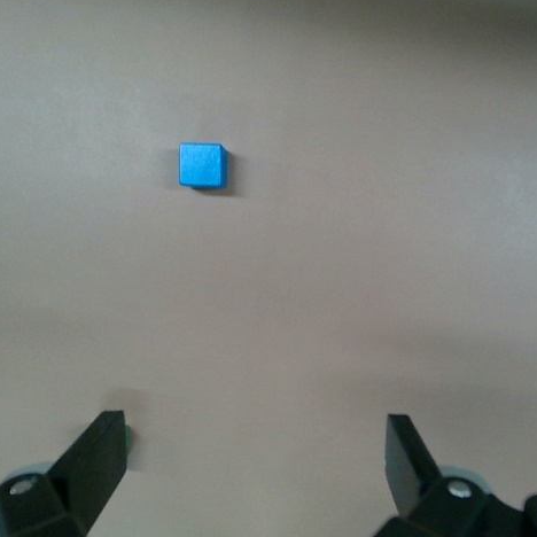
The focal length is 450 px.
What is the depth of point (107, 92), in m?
0.555
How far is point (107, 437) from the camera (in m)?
0.135
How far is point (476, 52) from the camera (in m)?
0.545
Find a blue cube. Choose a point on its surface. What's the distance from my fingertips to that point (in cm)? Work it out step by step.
Where the fingertips would meet: at (260, 425), depth ≈ 16.4 cm
Blue cube: at (203, 165), depth ≈ 51.7 cm
Forward = object depth - fingertip depth = 51.7 - 16.4 = 35.3 cm
Right of the fingertips ≈ -8.9 cm
Down from the fingertips ≈ -17.3 cm
Total distance = √(forward² + right² + down²) = √(35.3² + (-8.9)² + (-17.3)²) = 40.3 cm
